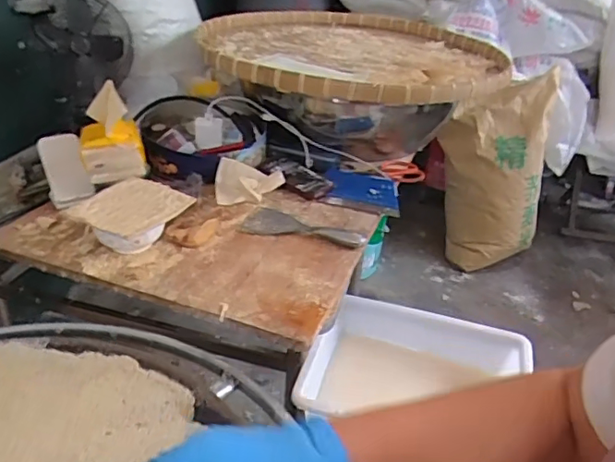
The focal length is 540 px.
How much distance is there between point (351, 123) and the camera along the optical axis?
1.187m

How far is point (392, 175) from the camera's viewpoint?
1.186 m

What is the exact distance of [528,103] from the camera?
164.7 centimetres

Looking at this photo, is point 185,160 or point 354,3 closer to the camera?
point 185,160

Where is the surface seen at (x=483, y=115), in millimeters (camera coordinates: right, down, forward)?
(549, -358, 1691)

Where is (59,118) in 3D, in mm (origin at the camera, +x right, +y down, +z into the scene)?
(-552, -250, 1216)

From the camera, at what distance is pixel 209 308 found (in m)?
0.778

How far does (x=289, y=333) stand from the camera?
75.0cm

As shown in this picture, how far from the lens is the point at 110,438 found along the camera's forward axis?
562 mm

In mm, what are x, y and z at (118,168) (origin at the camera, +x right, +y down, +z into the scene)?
(-339, -112, 976)

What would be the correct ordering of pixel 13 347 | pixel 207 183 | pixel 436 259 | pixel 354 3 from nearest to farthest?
pixel 13 347, pixel 207 183, pixel 436 259, pixel 354 3

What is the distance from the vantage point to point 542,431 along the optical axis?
0.371 metres

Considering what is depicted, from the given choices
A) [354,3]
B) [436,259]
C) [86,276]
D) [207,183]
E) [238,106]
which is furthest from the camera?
[354,3]

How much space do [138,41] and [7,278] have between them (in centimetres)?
65.8

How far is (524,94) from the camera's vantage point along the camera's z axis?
1.657 metres

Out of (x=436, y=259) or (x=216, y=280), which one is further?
(x=436, y=259)

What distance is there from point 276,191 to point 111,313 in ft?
1.327

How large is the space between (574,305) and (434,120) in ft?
2.800

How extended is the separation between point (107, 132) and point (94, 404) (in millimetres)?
537

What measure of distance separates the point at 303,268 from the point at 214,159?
0.348 m

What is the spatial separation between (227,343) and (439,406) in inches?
26.81

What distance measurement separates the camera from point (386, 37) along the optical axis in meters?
1.465

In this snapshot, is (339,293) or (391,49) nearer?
(339,293)
